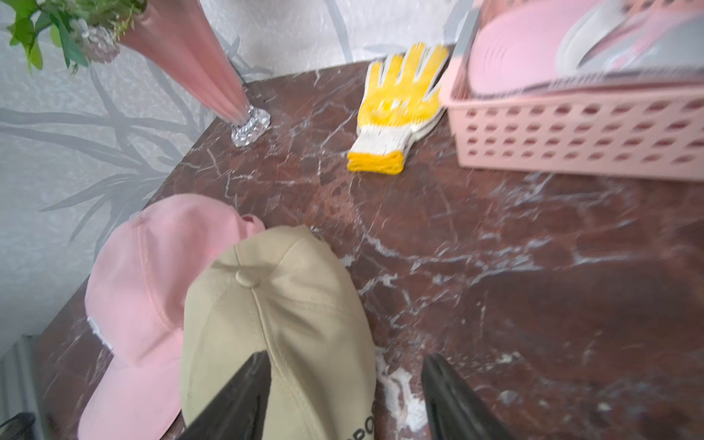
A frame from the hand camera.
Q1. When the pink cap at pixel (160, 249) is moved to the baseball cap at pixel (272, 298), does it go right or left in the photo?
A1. right

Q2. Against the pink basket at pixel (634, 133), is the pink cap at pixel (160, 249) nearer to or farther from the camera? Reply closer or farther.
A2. farther

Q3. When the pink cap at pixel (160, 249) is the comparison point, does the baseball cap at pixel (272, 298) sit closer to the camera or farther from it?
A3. closer

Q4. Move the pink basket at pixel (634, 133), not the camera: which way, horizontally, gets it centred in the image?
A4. left

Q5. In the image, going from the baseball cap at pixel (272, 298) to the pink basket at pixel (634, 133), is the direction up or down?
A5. up

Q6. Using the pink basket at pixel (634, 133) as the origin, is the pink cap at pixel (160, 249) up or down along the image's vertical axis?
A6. down

